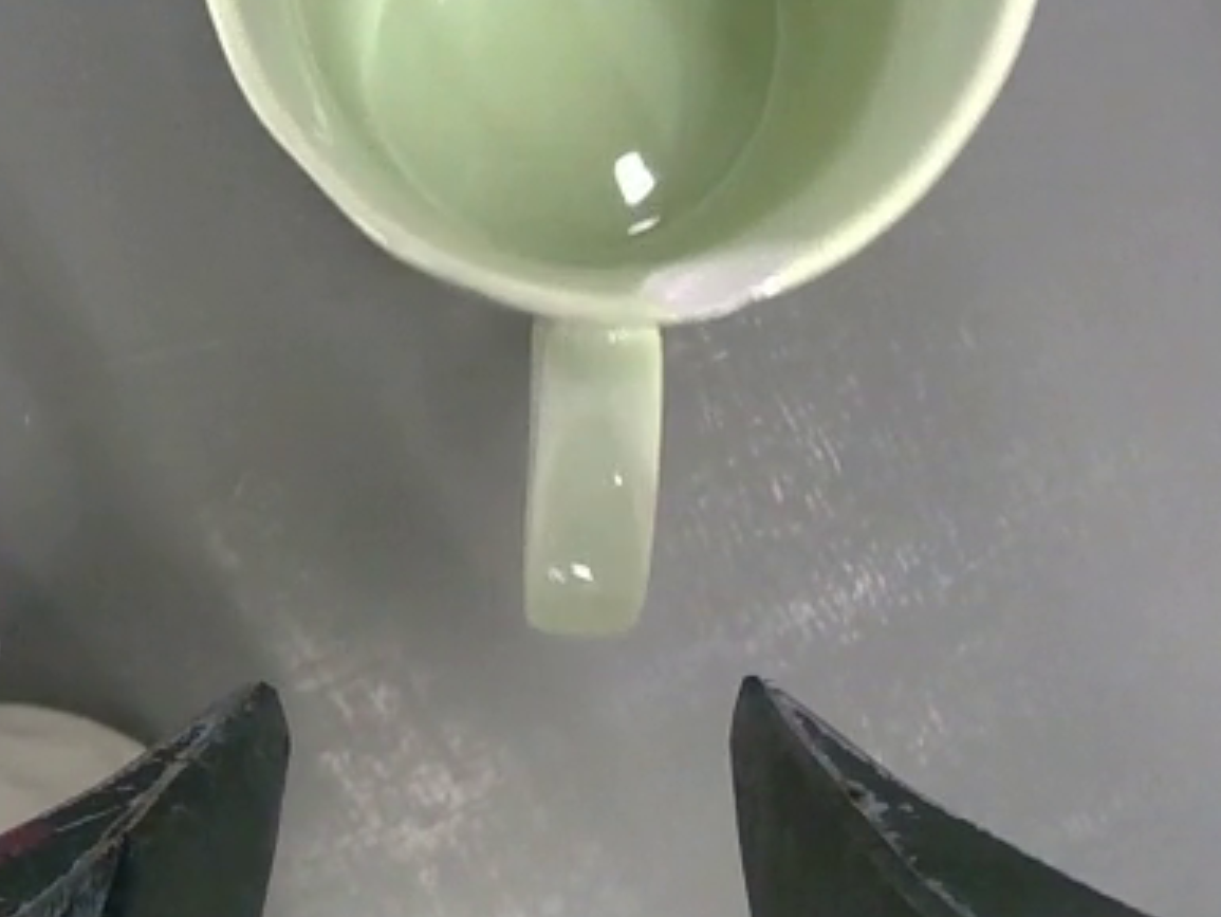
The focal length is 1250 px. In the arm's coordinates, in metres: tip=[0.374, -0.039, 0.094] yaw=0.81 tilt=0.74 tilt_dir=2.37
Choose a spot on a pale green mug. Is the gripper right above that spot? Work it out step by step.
Pale green mug: at (620, 49)
Where the gripper would land: (506, 606)
Offset right in the picture ≈ 0.018 m
Offset up in the picture ≈ 0.096 m
Picture right, in the arm's axes = (cos(yaw), sin(yaw)) = (cos(0.81), sin(0.81)) = (0.689, 0.724)
Picture up, in the arm's axes = (-sin(yaw), cos(yaw)) = (-0.724, 0.689)
Move = offset right × picture right + offset up × picture up = 0.018 × (0.689, 0.724) + 0.096 × (-0.724, 0.689) = (-0.057, 0.079) m
New position = tip + move = (0.374, -0.039) + (-0.057, 0.079) = (0.317, 0.040) m
Distance to move = √((-0.057)² + 0.079²) = 0.097 m
Lined up (within 0.02 m)? 0.097 ≥ 0.02, so no
